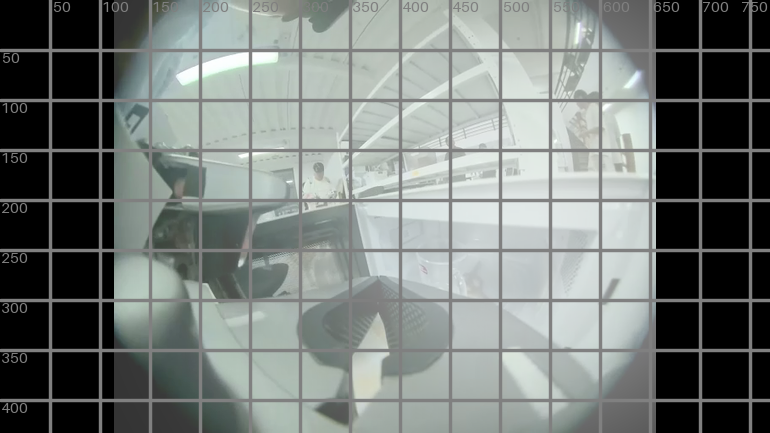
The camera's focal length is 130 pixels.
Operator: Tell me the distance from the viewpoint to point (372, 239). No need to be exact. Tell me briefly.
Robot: 25 cm from the camera.
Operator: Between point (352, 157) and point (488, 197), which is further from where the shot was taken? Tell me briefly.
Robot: Point (352, 157) is the farther one.
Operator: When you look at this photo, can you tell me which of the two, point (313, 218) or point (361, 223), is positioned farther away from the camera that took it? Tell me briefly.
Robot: point (361, 223)
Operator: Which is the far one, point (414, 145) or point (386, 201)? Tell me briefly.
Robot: That would be point (414, 145).
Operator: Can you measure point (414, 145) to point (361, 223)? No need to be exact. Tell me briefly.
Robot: 143 cm or so.
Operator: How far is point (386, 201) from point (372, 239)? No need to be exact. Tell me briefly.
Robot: Roughly 11 cm.
